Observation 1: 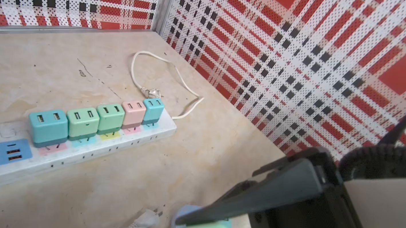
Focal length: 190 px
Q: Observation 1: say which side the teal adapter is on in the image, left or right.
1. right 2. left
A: 2.
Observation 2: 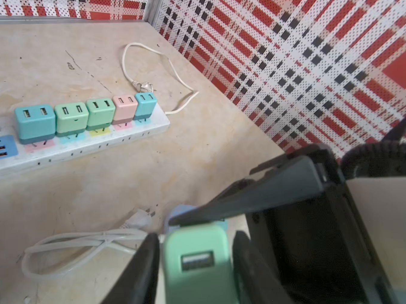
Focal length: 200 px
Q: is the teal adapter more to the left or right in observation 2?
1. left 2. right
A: 1.
